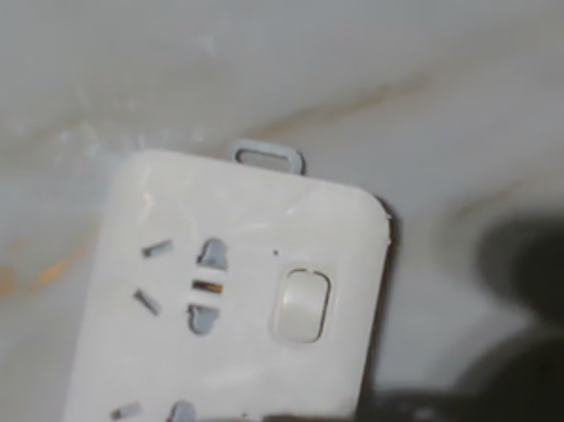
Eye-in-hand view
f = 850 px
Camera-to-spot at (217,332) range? 0.216m
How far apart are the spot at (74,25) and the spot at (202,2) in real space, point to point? 0.038m
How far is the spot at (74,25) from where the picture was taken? 0.252m
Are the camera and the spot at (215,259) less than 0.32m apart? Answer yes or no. Yes
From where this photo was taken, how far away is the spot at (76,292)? 0.248m
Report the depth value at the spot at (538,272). 0.241m
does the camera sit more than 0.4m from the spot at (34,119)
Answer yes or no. No
